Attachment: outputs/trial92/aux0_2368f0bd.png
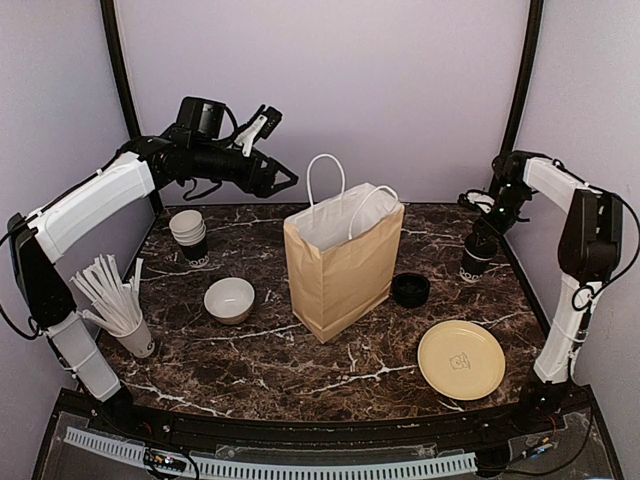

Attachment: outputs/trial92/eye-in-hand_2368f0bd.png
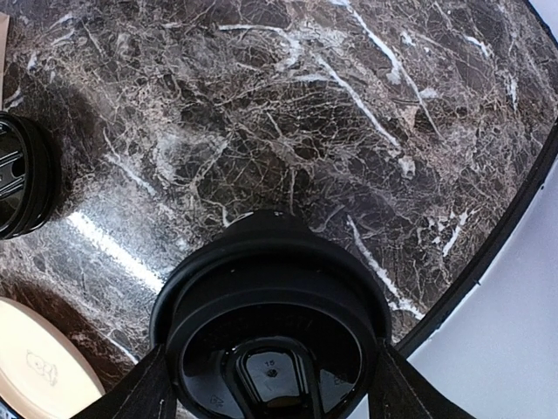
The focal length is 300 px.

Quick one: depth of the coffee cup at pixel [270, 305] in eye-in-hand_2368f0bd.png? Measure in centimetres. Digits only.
8.0

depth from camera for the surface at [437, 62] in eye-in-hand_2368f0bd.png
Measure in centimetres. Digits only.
17.7

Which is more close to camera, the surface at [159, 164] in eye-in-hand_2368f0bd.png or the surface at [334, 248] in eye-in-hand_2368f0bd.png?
surface at [334, 248] in eye-in-hand_2368f0bd.png

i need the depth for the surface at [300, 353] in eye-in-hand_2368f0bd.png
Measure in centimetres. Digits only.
8.3

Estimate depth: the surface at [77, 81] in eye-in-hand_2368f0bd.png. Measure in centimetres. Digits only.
17.4

